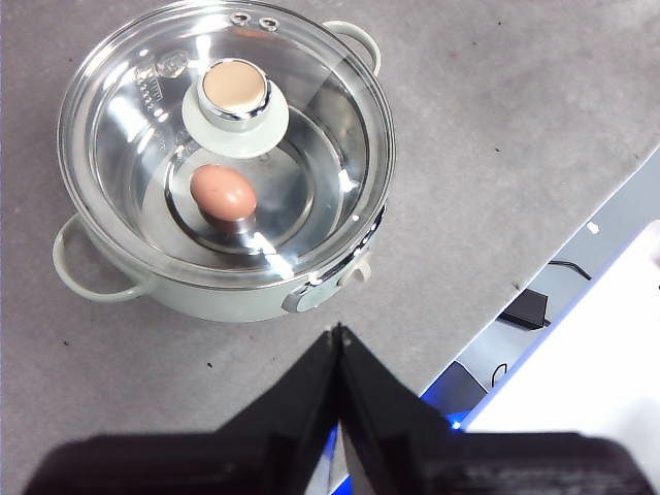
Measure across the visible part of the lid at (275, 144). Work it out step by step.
Physical size ~ 24.3 cm
Edge pixels: (59, 144), (392, 144)
Apparent size = 392 - 59 = 333 px
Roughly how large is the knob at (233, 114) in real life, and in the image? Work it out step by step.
Physical size ~ 6.3 cm
Edge pixels: (202, 146), (269, 78)
Apparent size = sqrt((269 - 202)**2 + (146 - 78)**2) = 95 px
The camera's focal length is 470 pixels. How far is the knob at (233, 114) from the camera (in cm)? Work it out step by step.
Distance from the camera = focal length * physical size / apparent size = 470 * 6.3 / 95 = 31.2 cm
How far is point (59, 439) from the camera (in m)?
0.39
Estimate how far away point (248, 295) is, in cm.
33.0
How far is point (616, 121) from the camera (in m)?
0.59
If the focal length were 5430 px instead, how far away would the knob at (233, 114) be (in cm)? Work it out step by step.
Distance from the camera = focal length * physical size / apparent size = 5430 * 6.3 / 95 = 360.1 cm
